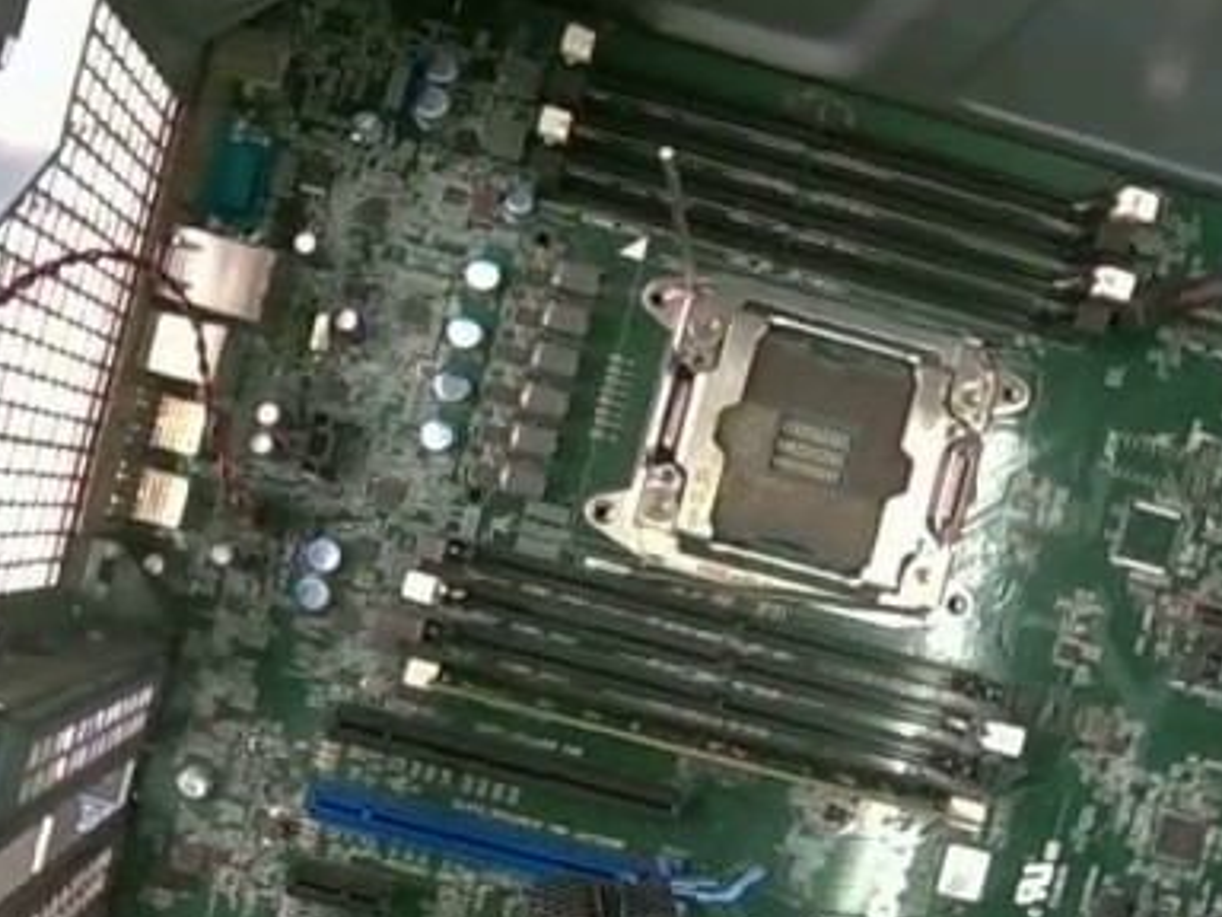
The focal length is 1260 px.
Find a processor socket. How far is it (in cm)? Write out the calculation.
Position in the image: (816, 431)
Opposite edges: (653, 408), (972, 498)
Size in pixels = √((972 − 653)² + (498 − 408)²) = 331 px
Actual size ≈ 8.6 cm
Depth = focal length × actual size ÷ size in pixels = 1260 × 8.6 ÷ 331 = 32.7 cm
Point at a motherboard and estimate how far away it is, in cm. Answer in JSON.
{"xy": [695, 479], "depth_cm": 32.0}
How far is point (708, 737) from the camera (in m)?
0.324
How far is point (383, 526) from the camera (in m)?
0.323
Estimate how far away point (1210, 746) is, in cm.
33.2
